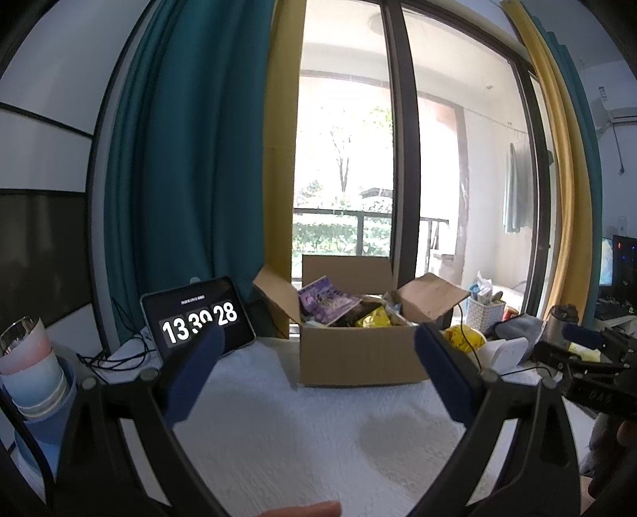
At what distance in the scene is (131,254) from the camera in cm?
47.7

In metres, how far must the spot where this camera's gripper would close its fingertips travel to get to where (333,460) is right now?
0.28

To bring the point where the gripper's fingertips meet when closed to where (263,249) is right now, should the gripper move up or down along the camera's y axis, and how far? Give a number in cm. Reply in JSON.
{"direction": "up", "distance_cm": 5.4}

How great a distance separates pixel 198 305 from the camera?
494 mm

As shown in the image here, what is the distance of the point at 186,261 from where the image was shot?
0.52 m

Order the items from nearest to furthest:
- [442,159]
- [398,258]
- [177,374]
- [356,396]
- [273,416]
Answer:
[177,374] → [273,416] → [356,396] → [398,258] → [442,159]

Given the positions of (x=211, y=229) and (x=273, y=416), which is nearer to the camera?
(x=273, y=416)

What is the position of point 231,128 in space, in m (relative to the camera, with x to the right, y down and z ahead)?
(-0.186, -0.283, 0.460)

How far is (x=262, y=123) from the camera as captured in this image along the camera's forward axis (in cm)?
47.6

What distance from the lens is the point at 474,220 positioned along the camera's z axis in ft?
6.76

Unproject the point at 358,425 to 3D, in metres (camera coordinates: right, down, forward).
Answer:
(0.068, 0.275, 0.324)

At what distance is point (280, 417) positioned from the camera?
1.104ft

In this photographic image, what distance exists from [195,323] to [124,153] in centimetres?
43.9

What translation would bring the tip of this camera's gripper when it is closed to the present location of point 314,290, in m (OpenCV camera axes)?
(-0.006, 0.054, 0.519)

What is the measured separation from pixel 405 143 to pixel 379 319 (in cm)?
51.6

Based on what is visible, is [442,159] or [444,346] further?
[442,159]

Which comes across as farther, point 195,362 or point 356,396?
point 356,396

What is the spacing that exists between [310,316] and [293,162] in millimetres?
373

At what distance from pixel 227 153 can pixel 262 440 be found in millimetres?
550

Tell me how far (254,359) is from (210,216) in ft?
1.13

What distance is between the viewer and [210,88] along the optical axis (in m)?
0.44

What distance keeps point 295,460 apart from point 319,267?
19.94 inches

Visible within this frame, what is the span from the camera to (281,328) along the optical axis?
2.185 ft

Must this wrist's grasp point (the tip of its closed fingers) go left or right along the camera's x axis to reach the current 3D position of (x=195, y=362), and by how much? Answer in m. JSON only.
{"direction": "left", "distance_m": 0.047}

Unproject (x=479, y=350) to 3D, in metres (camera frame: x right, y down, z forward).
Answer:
(0.380, 0.217, 0.445)

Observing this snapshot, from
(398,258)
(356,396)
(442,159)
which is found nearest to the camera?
(356,396)

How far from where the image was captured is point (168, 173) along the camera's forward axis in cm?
45.7
